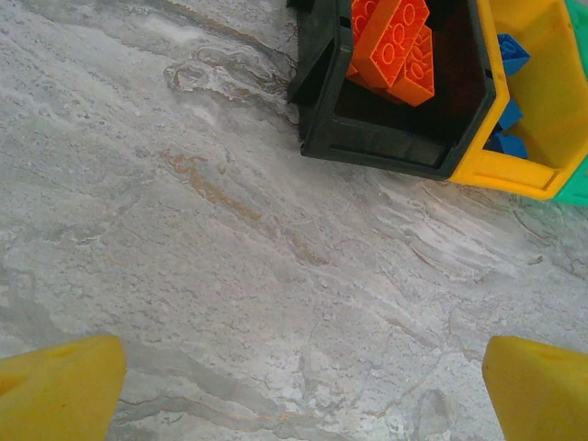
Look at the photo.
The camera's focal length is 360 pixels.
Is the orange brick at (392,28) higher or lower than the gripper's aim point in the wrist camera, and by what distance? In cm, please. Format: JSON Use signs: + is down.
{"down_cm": -8.5}
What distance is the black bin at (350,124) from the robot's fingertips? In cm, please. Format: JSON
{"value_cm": 16.5}
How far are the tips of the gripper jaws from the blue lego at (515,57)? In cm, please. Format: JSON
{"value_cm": 33.3}
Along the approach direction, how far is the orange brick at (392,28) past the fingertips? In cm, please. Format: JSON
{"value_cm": 20.3}
